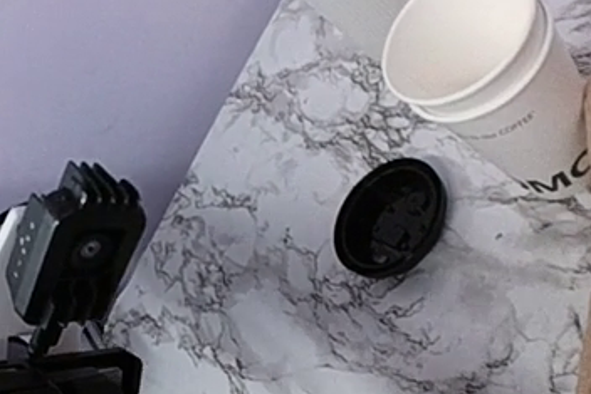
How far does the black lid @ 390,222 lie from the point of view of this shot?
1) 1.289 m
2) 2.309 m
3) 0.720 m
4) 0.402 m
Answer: 4
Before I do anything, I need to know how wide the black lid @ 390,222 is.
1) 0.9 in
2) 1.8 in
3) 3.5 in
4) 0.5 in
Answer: 3
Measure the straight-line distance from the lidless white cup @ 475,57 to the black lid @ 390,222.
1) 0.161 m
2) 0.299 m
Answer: 1
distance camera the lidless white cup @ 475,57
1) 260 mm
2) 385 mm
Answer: 1
